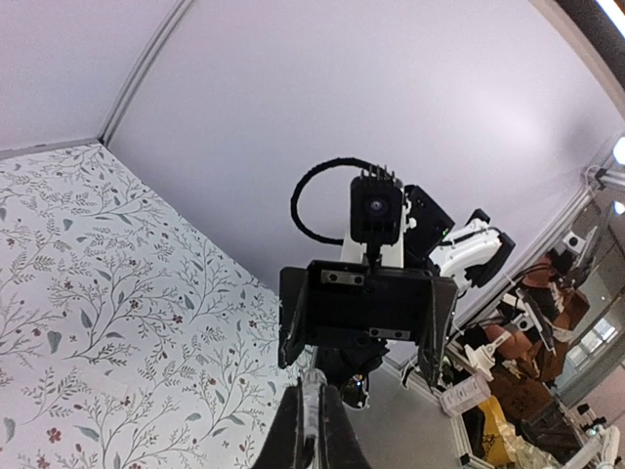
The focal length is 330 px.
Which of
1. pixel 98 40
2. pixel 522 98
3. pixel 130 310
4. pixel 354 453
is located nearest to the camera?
pixel 354 453

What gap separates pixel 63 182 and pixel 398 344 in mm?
870

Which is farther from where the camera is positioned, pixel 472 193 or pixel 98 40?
pixel 472 193

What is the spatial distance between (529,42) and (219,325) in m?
0.888

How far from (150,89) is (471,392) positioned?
1.157 meters

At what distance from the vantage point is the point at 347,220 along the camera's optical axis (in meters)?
0.743

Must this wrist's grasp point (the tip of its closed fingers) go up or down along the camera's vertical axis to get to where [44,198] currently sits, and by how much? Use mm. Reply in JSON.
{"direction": "up", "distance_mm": 105}

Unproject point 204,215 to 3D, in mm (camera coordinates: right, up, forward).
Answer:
(-255, 35, 780)

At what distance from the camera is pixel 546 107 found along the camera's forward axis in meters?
0.604

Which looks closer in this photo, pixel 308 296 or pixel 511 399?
pixel 308 296

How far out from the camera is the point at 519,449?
949mm

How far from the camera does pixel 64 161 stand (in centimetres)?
55.1

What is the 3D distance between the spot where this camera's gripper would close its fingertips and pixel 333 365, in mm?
543

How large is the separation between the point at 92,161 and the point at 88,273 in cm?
33.2

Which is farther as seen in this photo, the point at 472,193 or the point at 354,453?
the point at 472,193

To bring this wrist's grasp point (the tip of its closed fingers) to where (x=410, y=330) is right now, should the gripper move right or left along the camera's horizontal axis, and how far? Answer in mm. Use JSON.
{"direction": "right", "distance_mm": 81}

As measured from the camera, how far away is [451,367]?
1090 mm

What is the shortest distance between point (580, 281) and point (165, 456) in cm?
80.4

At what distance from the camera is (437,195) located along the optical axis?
70.2 cm

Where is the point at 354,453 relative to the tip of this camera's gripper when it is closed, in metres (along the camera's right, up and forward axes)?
(0.009, 0.004, -0.034)

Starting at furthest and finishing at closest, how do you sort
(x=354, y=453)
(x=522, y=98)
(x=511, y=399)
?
1. (x=511, y=399)
2. (x=522, y=98)
3. (x=354, y=453)

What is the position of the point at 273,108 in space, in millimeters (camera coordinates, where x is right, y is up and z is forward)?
(-79, 265, 697)

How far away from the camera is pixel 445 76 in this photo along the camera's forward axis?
0.628 meters

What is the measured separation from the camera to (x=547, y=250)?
0.687m

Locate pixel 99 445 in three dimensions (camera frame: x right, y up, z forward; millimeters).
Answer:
(-225, -230, 256)

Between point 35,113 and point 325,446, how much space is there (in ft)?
2.401

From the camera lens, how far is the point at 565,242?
2.153 ft
